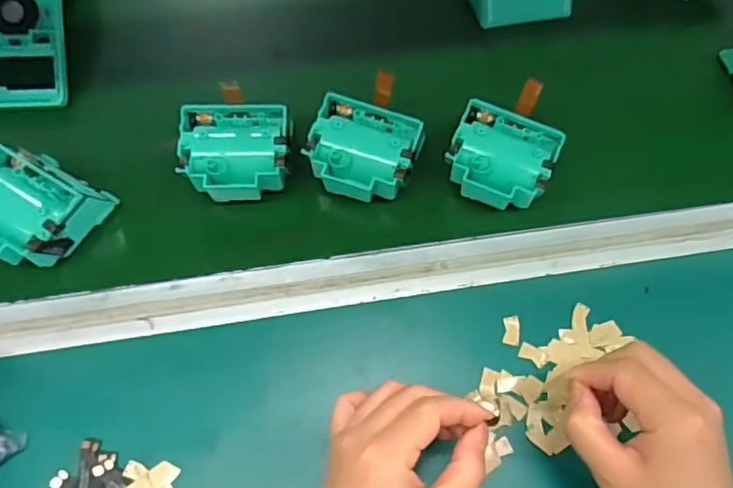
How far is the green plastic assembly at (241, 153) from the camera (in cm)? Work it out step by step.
Endpoints: (176, 152), (290, 152)
Real size ≈ 8.3 cm
Apparent size = 290 − 176 = 114 px
Focal length ≈ 600 px
Distance = focal length × real size / apparent size = 600 × 8.3 / 114 = 43.7 cm
